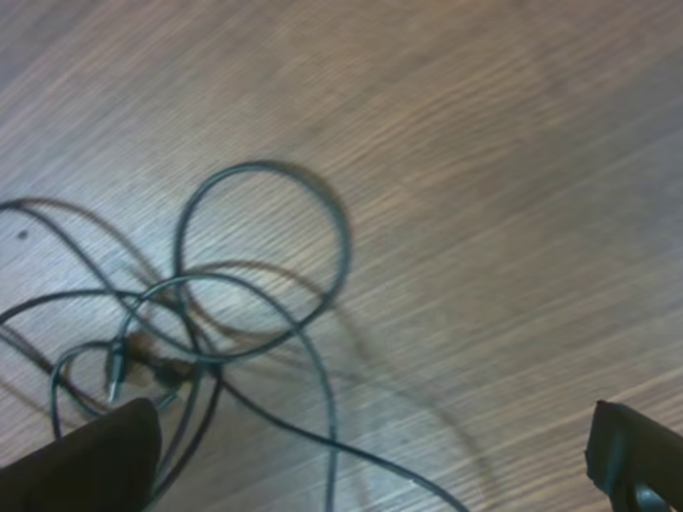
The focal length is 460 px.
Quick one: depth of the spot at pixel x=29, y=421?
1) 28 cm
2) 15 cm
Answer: 1)
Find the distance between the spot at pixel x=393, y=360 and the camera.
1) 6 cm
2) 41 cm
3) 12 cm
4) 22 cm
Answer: 4)
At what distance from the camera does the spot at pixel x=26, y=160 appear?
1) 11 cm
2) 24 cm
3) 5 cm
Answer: 2)
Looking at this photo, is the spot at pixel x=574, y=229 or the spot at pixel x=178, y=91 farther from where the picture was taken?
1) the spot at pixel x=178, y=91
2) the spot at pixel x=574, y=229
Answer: 1)
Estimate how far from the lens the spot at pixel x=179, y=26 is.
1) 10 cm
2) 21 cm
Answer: 2)
